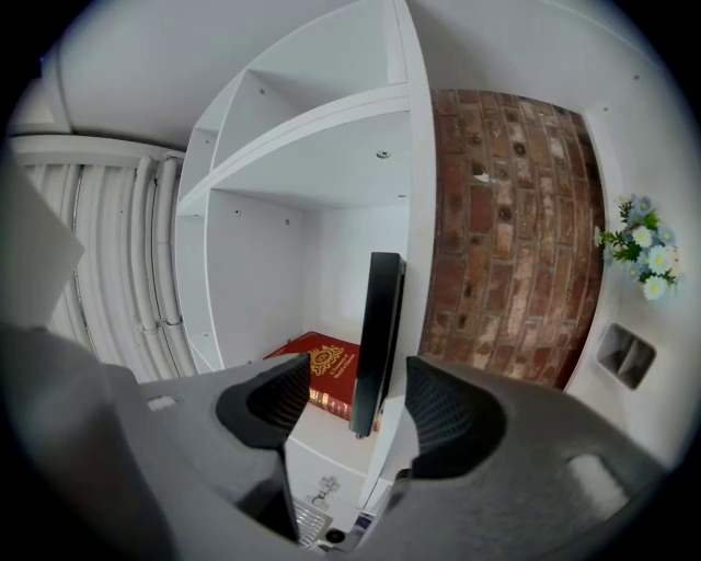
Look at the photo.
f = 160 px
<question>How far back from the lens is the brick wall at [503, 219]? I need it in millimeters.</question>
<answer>289</answer>
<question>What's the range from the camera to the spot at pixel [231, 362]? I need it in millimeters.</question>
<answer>279</answer>
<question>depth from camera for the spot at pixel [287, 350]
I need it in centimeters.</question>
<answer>36.7</answer>
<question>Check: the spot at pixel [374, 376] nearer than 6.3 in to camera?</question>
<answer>Yes.</answer>
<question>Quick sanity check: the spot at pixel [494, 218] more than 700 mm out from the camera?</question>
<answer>No.</answer>
